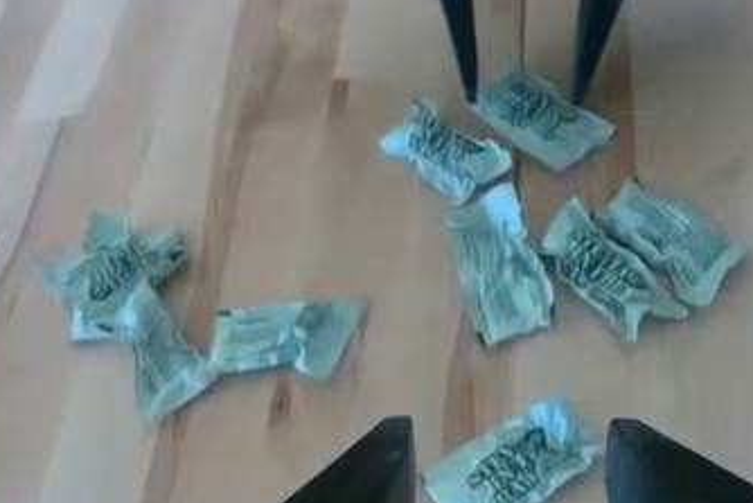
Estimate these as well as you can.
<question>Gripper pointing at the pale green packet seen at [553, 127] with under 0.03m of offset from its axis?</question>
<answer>No.</answer>
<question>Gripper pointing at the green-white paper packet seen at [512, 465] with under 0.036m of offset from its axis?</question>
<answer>No.</answer>
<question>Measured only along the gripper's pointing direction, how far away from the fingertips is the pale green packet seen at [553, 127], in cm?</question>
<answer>20</answer>
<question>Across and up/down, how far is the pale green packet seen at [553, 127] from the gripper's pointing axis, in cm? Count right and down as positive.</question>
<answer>(3, -3)</answer>
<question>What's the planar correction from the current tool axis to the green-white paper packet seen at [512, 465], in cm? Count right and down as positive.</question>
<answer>(1, 6)</answer>
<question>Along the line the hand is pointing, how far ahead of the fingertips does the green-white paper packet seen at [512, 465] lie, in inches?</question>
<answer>4</answer>
